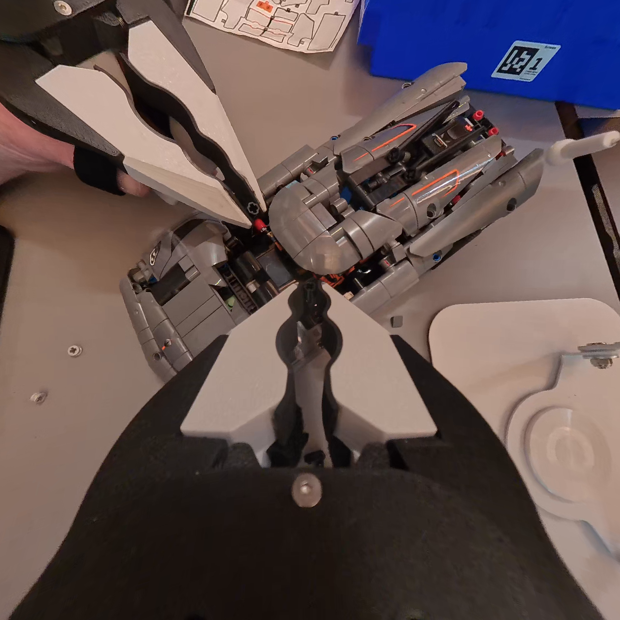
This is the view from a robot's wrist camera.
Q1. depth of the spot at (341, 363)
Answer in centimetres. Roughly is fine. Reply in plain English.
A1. Around 8cm.

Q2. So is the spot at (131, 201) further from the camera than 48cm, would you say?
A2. no

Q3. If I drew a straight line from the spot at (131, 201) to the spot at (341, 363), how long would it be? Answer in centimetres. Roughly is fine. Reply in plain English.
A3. Roughly 24cm.

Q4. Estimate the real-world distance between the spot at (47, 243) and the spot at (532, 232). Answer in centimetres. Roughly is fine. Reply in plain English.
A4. 41cm or so.

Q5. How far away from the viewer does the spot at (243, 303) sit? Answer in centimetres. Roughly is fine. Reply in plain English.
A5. Somewhere near 17cm.

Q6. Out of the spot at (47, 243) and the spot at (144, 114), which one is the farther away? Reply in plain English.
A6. The farther one is the spot at (47, 243).

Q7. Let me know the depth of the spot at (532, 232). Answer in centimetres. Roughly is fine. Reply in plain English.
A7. Maybe 24cm.

